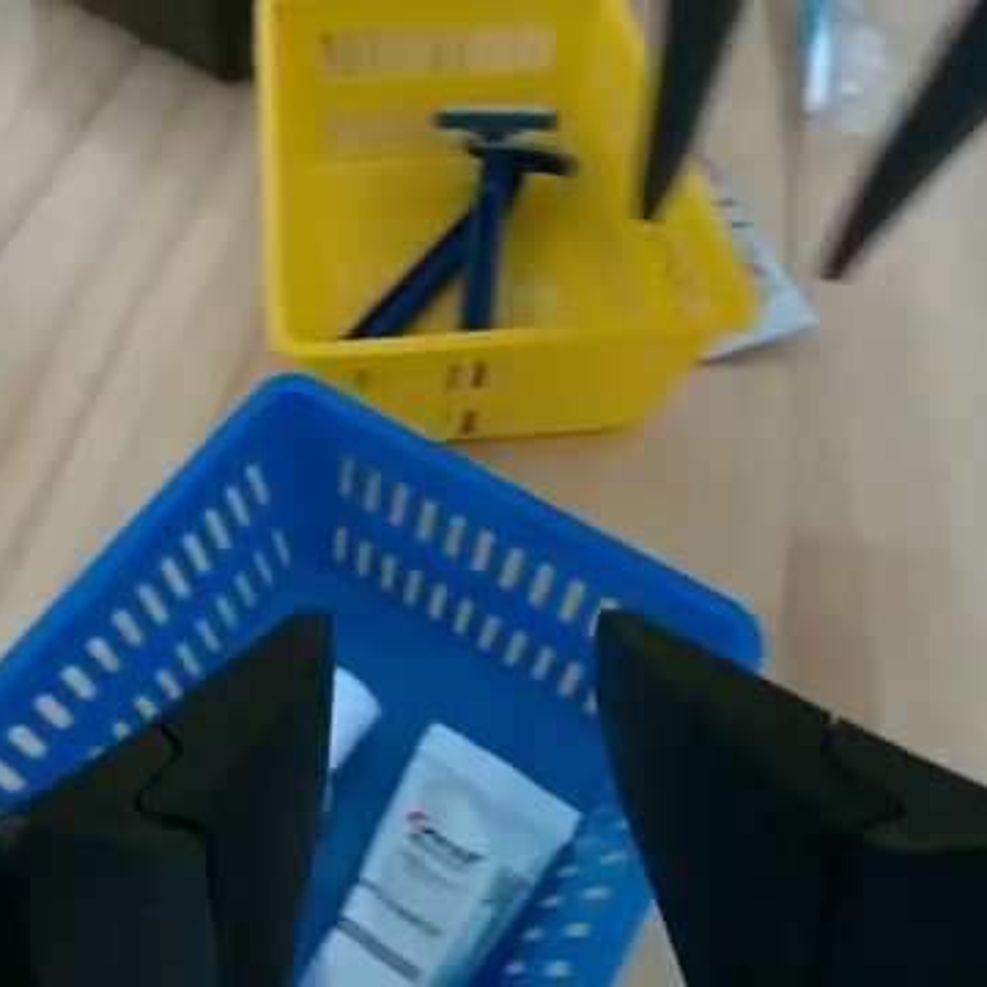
Input: Is the robot's tool lined up with the blue bin at (322, 511), allowing 5 centimetres of error? Reply YES or NO.
Output: YES
Input: Give me the depth of the yellow bin at (620, 289). Use centimetres. Number only.
Output: 27.1
Input: Gripper frame: the yellow bin at (620, 289)'s up/down offset from the tool axis? Use centimetres.
Output: up by 2.4
Input: Tell me which way, left or right, the TCP should go for the yellow bin at (620, 289).
Output: right
